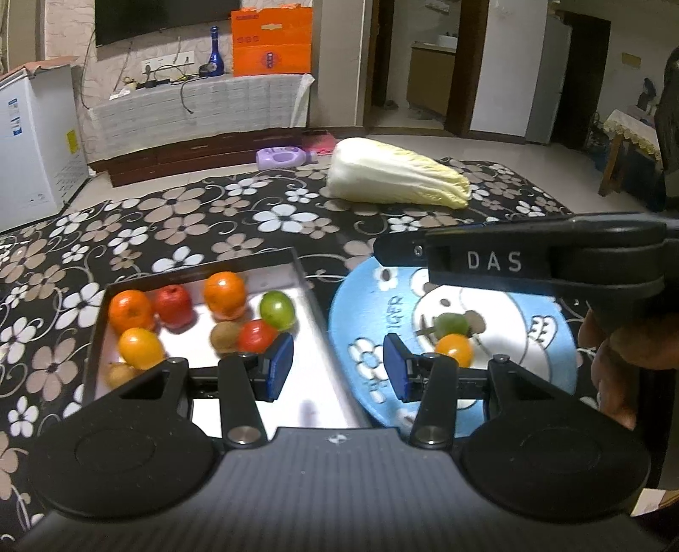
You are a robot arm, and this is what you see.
<question>To make the small green fruit at pixel x=452, y=325 bump the red apple by a sideways shove, should the shove go leftward or rightward, as the camera sees it?</question>
<answer>leftward</answer>
<question>Viewed from the camera, which direction does the red apple move if it trades places with the napa cabbage: right or left?</question>
<answer>right</answer>
<question>Which way do you tap the small green fruit at pixel x=452, y=325, right or left in this view, to close the gap between it and the kiwi?</question>
<answer>left</answer>
<question>If I poke the kiwi on its left side, will it slide toward the centre of the photo?</question>
<answer>yes</answer>
<question>Which way must the camera pan, right or left, for the black-rimmed tray at pixel x=203, y=271 to arrive at the middle of the frame?</question>
<answer>left</answer>
<question>Pulled directly away from the camera, would the napa cabbage lead the way ahead of the small green fruit at pixel x=452, y=325?</question>
<answer>yes</answer>
